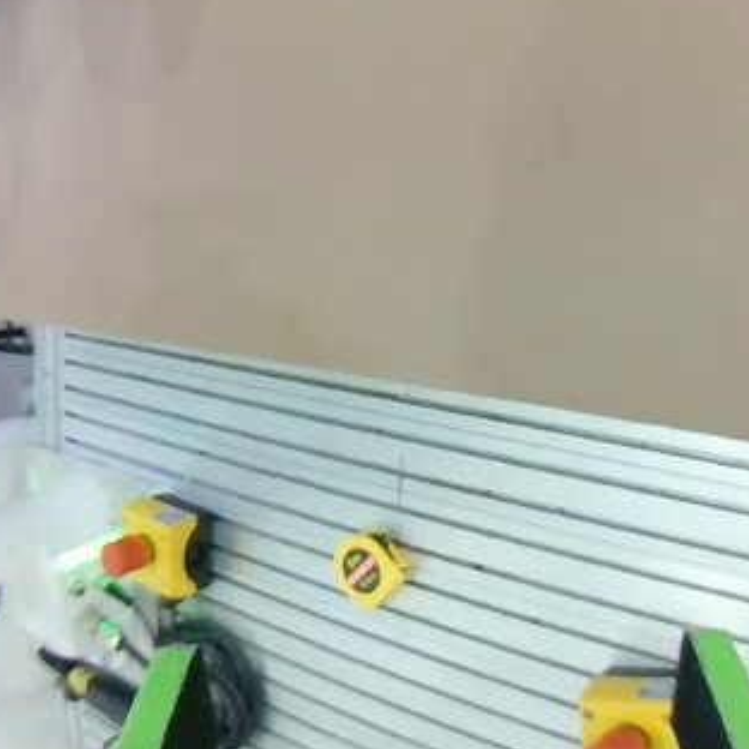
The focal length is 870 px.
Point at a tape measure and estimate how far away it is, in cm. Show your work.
Position in the image: (368, 560)
Edge pixels: (343, 541), (394, 592)
Size in the image = √((394 − 343)² + (592 − 541)²) = 72 px
Actual size ≈ 6.0 cm
Distance from the camera = focal length × actual size ÷ size in the image = 870 × 6.0 ÷ 72 = 72.5 cm
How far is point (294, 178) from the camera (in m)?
0.54
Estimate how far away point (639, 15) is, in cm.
40.2
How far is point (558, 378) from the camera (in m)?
0.46
